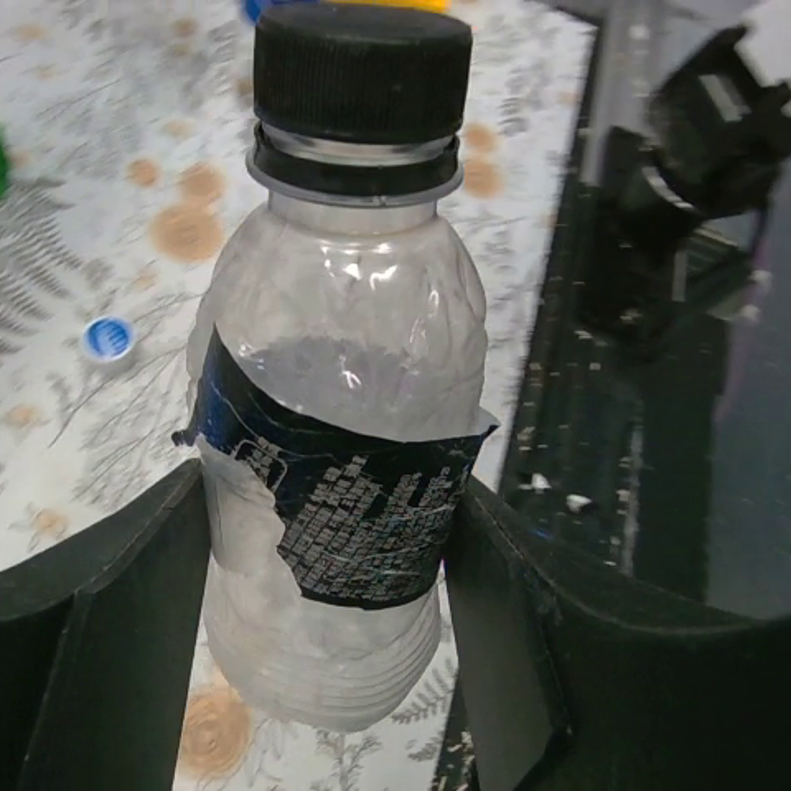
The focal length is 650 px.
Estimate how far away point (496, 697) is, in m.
0.096
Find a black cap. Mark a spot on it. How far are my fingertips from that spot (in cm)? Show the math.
Where the fingertips would meet: pixel (327, 479), depth ~ 14.9 cm
Black cap: pixel (343, 73), depth ~ 7.7 cm
Ahead = object depth - fingertip depth = 7.7 - 14.9 = -7.2 cm
Right of the fingertips ~ 0.3 cm
Down from the fingertips ~ -5.7 cm
Straight-line distance = sqrt(ahead**2 + right**2 + down**2) = sqrt((-7.2)**2 + 0.3**2 + (-5.7)**2) = 9.2 cm
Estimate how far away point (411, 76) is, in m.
0.078
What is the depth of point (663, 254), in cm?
48.0
